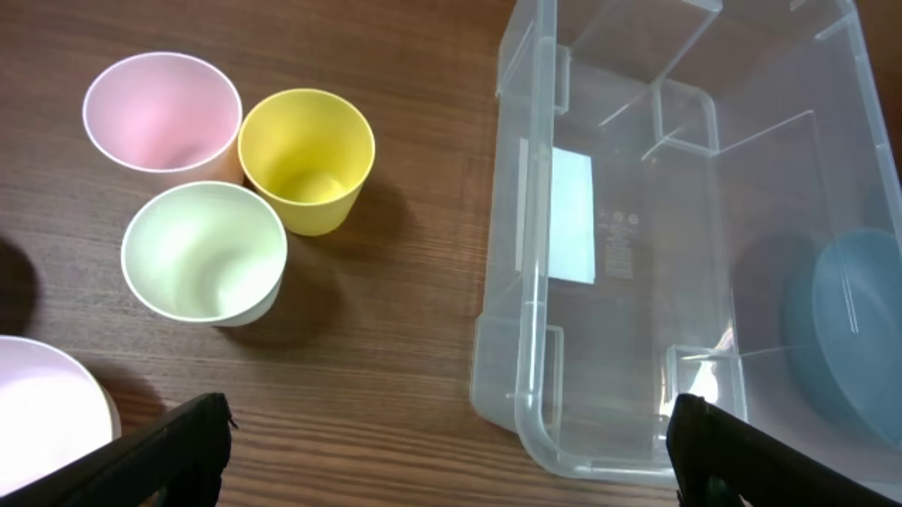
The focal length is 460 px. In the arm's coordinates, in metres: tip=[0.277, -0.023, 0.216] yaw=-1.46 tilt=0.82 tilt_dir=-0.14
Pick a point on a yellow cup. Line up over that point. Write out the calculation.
Yellow cup: pixel (305, 135)
Spot straight below the gripper: (361, 411)
Offset right in the picture ≈ -0.054 m
Offset up in the picture ≈ 0.176 m
Picture right, in the arm's axes = (cos(yaw), sin(yaw)) = (cos(-1.46), sin(-1.46)) = (0.111, -0.994)
Picture up, in the arm's axes = (-sin(yaw), cos(yaw)) = (0.994, 0.111)
Move = offset right * picture right + offset up * picture up = -0.054 * (0.111, -0.994) + 0.176 * (0.994, 0.111) = (0.169, 0.073) m
Goal = tip + move = (0.277, -0.023) + (0.169, 0.073) = (0.446, 0.050) m
Length of the move = sqrt(0.169^2 + 0.073^2) = 0.184 m
Lined up before the move (within 0.02 m)? 0.184 >= 0.02, so no
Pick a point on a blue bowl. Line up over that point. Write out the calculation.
Blue bowl: pixel (843, 302)
Spot straight below the gripper: (361, 411)
Offset right in the picture ≈ 0.329 m
Offset up in the picture ≈ 0.076 m
Picture right, in the arm's axes = (cos(yaw), sin(yaw)) = (cos(-1.46), sin(-1.46)) = (0.111, -0.994)
Picture up, in the arm's axes = (-sin(yaw), cos(yaw)) = (0.994, 0.111)
Move = offset right * picture right + offset up * picture up = 0.329 * (0.111, -0.994) + 0.076 * (0.994, 0.111) = (0.112, -0.319) m
Goal = tip + move = (0.277, -0.023) + (0.112, -0.319) = (0.389, -0.342) m
Length of the move = sqrt(0.112^2 + (-0.319)^2) = 0.338 m
Lined up before the move (within 0.02 m)? 0.338 >= 0.02, so no
